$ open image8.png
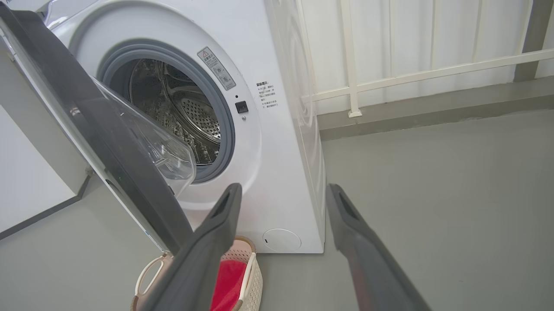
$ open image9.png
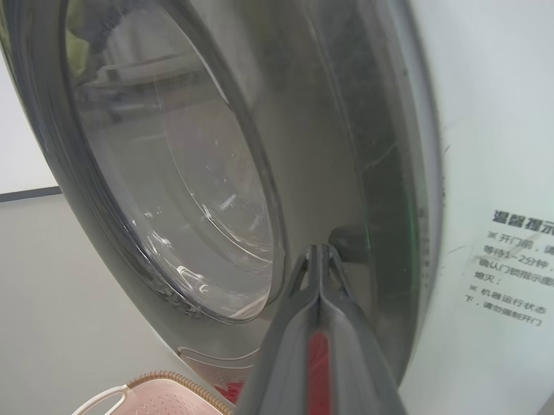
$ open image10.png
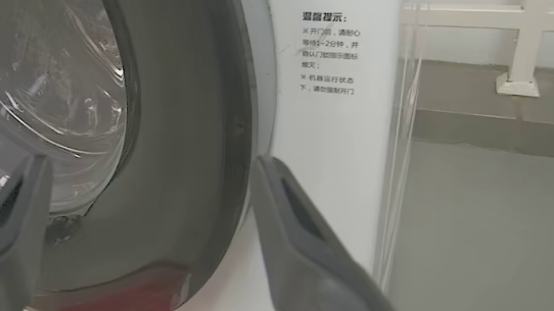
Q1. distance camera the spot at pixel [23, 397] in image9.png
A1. 54.8 centimeters.

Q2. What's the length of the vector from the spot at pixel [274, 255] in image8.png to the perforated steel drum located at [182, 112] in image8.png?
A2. 55.7 centimeters.

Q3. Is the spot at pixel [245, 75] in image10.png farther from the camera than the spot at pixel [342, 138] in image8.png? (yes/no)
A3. No.

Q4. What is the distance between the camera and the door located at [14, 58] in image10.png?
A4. 37.5 centimeters.

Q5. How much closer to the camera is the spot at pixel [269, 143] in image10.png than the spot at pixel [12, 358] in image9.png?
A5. 31.6 centimeters.

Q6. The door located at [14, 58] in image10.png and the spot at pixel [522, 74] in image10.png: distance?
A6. 88.0 centimeters.

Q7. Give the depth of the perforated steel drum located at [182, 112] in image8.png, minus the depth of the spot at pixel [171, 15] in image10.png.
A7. 50.1 centimeters.

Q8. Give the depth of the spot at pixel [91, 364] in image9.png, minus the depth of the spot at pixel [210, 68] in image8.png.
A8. 20.7 centimeters.

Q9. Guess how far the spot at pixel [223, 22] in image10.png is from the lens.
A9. 22.8 centimeters.

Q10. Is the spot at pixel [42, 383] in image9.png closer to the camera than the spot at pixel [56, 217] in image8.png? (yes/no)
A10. Yes.

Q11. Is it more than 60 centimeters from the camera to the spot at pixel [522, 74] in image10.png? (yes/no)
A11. Yes.

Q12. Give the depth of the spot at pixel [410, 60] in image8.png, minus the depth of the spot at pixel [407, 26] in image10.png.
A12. 68.8 centimeters.

